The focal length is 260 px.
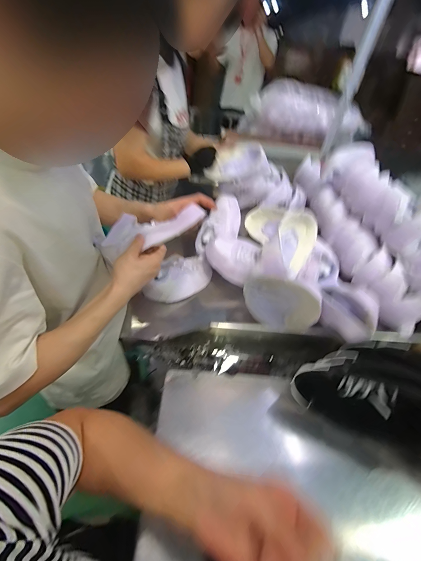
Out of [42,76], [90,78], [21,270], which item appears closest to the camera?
[42,76]

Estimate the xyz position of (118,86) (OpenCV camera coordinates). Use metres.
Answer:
(-0.110, -0.231, 0.307)

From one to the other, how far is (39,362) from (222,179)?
2.580 ft

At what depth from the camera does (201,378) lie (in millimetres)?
551

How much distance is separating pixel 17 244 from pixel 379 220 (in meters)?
0.871

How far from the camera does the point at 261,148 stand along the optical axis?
87.5 cm

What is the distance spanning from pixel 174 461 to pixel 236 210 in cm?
71.6

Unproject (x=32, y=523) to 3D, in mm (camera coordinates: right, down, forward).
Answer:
(-136, 185, 197)

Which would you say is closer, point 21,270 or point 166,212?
point 21,270

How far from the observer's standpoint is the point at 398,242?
71.6 centimetres

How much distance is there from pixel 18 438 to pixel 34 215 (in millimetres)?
246

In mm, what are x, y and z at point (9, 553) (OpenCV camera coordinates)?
(-138, 187, 177)

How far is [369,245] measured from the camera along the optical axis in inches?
29.60

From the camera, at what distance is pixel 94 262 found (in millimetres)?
461

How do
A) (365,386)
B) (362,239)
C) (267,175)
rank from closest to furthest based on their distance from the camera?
(365,386)
(362,239)
(267,175)

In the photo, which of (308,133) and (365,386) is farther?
(308,133)

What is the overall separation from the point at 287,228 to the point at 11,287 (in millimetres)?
612

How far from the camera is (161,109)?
2.580 feet

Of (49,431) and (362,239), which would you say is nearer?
(49,431)

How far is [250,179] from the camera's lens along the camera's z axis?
3.357 feet

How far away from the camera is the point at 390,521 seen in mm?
412

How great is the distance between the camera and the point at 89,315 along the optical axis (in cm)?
37.9

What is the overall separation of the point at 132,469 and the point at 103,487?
38mm
